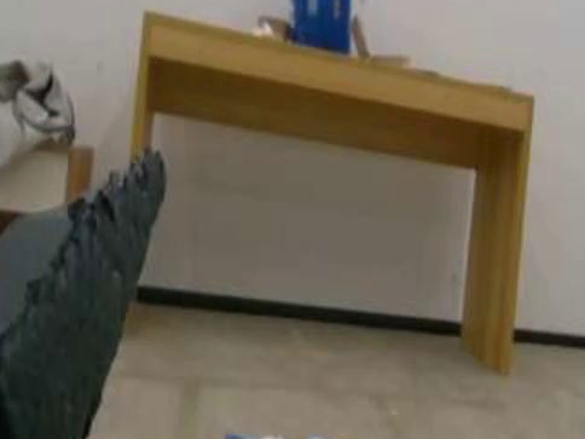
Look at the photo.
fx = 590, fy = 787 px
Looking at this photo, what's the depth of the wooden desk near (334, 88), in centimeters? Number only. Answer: 198.4
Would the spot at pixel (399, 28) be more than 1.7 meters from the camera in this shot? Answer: yes
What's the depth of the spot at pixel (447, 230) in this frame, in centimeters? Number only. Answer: 247.8
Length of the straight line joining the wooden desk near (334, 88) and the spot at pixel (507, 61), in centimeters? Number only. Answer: 94.4
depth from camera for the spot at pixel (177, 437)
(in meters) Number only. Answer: 1.357
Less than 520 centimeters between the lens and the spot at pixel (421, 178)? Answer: yes
